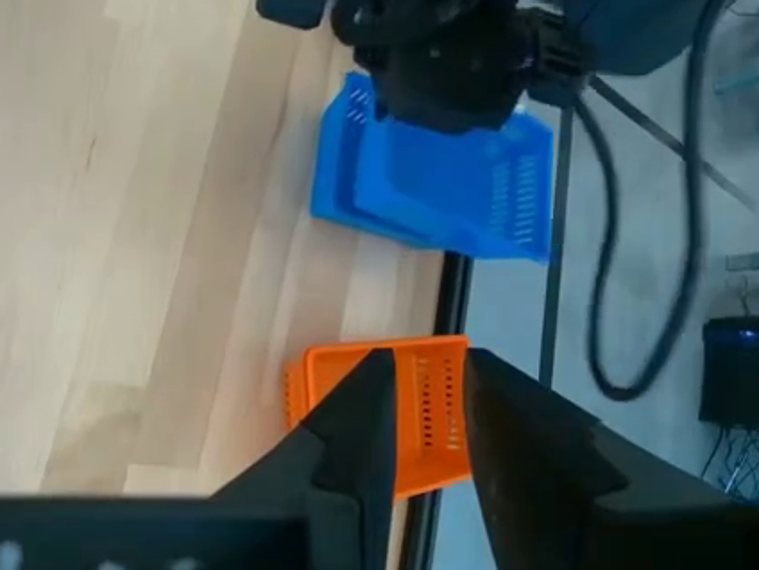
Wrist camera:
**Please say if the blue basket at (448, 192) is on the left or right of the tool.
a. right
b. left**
a.

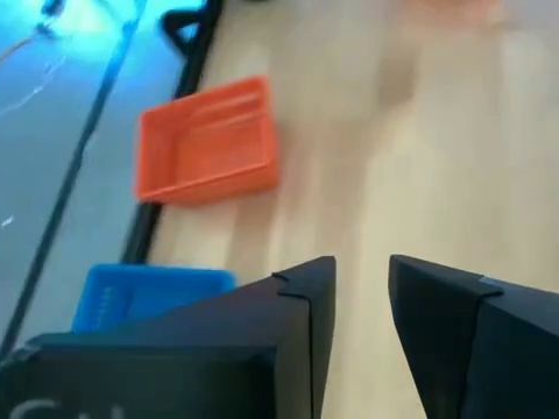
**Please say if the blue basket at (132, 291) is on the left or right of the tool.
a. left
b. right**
a.

